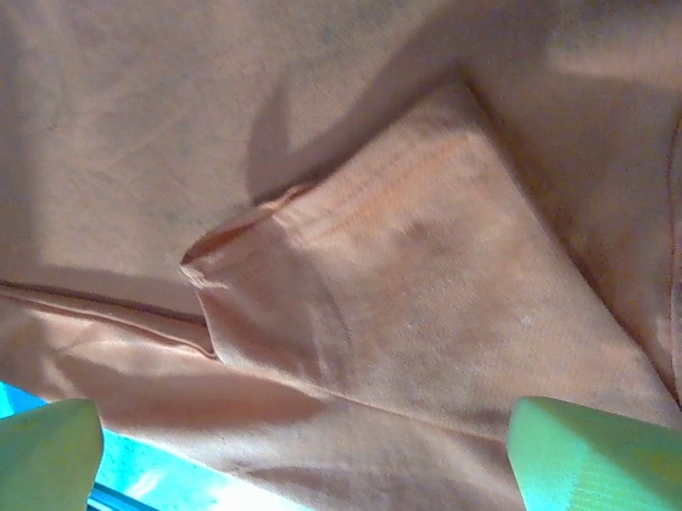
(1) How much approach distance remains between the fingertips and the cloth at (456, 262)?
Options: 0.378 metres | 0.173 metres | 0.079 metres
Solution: 0.079 metres
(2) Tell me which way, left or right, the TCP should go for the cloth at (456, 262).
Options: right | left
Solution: right
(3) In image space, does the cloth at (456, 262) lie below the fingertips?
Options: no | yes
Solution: no
